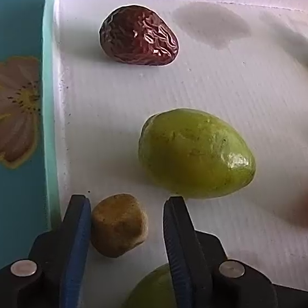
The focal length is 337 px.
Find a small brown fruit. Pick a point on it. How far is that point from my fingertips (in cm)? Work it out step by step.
Where the fingertips would meet: pixel (122, 204), depth ≈ 13.1 cm
Small brown fruit: pixel (118, 225), depth ≈ 12.4 cm
Ahead = object depth - fingertip depth = 12.4 - 13.1 = -0.7 cm
Right of the fingertips ≈ -0.2 cm
Down from the fingertips ≈ 0.7 cm
Distance = √(ahead² + right² + down²) = √((-0.7)² + (-0.2)² + 0.7²) = 1.0 cm
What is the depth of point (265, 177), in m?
0.167
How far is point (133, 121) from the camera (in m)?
0.177
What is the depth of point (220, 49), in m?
0.218
